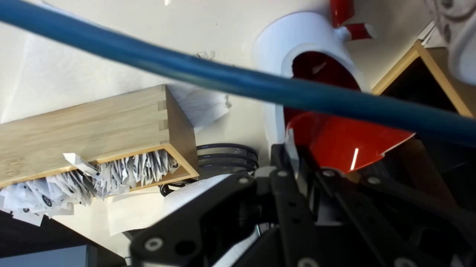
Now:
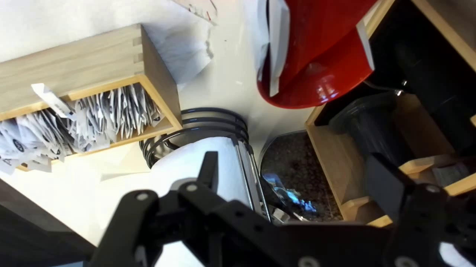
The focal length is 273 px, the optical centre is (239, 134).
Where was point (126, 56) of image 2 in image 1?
[152, 121]
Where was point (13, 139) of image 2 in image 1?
[42, 195]
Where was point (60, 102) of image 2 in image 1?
[89, 168]
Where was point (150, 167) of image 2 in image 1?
[164, 195]
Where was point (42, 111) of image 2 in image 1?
[71, 171]
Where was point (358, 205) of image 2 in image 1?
hidden
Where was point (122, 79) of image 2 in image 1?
[148, 147]
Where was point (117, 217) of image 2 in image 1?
on the gripper
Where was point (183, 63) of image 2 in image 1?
[201, 112]
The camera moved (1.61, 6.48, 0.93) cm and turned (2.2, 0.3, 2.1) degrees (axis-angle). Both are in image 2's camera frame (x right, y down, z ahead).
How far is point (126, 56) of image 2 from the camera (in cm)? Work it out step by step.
Same point in image 1: (152, 121)
Lens distortion: small
Corrected for the turn = (152, 121) rotated by (-2.2, -0.3, -2.1) degrees = (150, 135)
Parallax in y = 135 - 56 = 79 px
Pixels from centre = 135 - 134 = 1 px
Depth = (focal length * move down - pixels from centre * move ahead) / parallax = (273 * 6.48 - 1 * 0.93) / 79 = (1769.04 - 0.93) / 79 = 1768.11 / 79 = 22.4 cm
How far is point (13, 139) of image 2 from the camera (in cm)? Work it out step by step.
Same point in image 1: (42, 195)
Lens distortion: small
Corrected for the turn = (42, 195) rotated by (-2.2, -0.3, -2.1) degrees = (40, 214)
Parallax in y = 214 - 139 = 75 px
Pixels from centre = 214 - 134 = 80 px
Depth = (focal length * move down - pixels from centre * move ahead) / parallax = (273 * 6.48 - 80 * 0.93) / 75 = (1769.04 - 74.4) / 75 = 1694.64 / 75 = 22.6 cm
